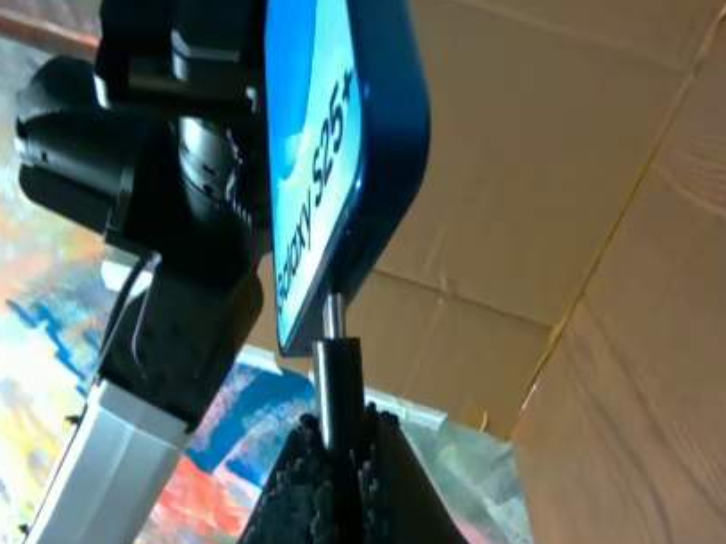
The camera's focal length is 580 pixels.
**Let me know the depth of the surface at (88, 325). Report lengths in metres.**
1.023 metres

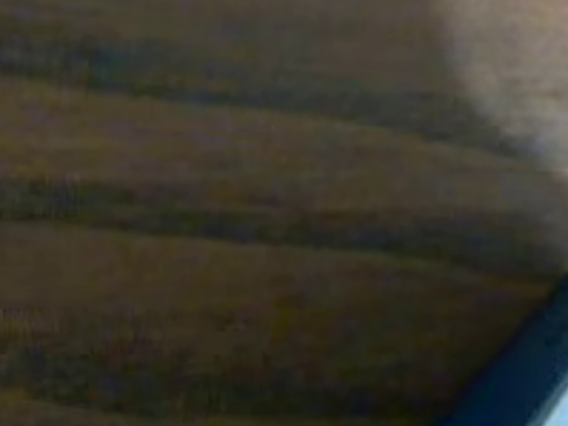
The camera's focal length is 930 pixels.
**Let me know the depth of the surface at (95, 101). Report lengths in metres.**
0.078 metres

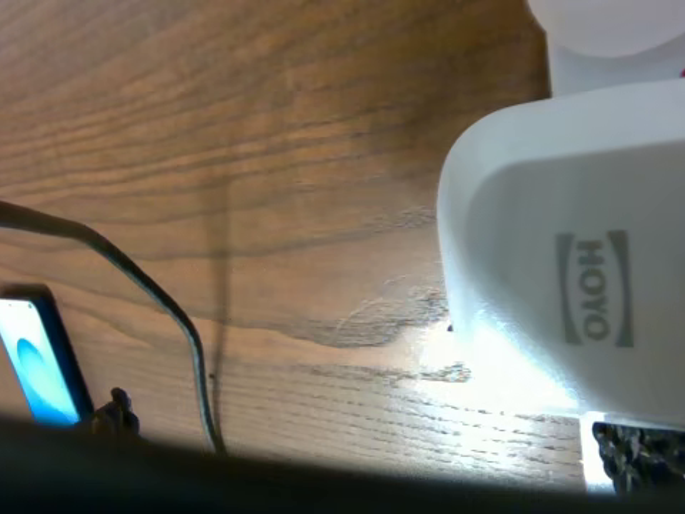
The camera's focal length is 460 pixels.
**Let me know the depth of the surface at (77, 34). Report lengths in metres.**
0.191 metres

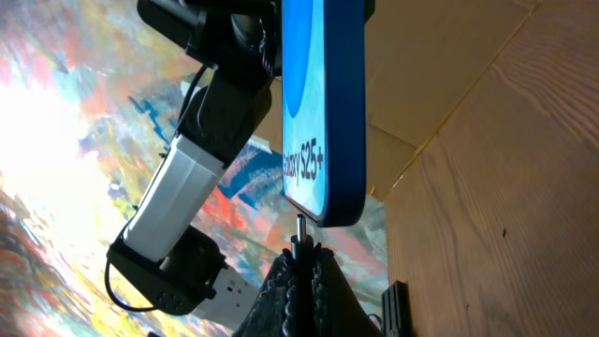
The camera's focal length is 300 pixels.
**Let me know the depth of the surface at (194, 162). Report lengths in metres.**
0.274 metres

